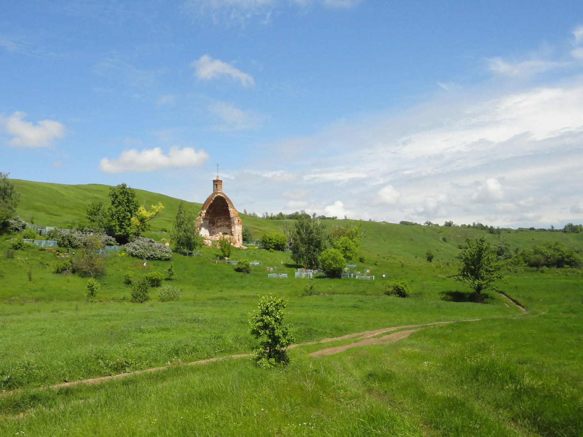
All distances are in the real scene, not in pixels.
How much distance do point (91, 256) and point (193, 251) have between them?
17.3 m

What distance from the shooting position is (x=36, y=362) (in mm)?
11022

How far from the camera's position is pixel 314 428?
6.90 meters

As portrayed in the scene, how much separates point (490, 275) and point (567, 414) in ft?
117

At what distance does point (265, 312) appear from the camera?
475 inches

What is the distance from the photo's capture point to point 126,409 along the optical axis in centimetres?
781

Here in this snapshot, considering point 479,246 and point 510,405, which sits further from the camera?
point 479,246

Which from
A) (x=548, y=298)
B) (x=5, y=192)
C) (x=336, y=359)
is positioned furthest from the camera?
(x=5, y=192)

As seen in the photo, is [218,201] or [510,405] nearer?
[510,405]

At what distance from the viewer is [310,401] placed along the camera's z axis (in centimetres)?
837

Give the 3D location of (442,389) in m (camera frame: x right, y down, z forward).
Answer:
(4.21, 4.87, 10.10)

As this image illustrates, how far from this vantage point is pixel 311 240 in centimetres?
5553

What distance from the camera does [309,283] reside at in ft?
148

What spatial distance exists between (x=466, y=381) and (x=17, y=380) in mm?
14371

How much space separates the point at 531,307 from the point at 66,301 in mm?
47281

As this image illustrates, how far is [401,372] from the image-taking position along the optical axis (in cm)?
1166

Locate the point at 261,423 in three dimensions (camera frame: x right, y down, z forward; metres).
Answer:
(-0.66, 4.29, 6.99)

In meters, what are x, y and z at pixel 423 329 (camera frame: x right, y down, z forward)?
(8.11, 6.95, 22.06)

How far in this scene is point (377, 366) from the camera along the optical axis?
12616 mm

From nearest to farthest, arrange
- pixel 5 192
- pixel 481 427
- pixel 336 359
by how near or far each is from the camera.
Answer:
pixel 481 427, pixel 336 359, pixel 5 192

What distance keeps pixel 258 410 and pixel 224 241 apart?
48.1 metres

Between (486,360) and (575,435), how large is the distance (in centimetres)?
445

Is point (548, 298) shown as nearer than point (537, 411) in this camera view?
No
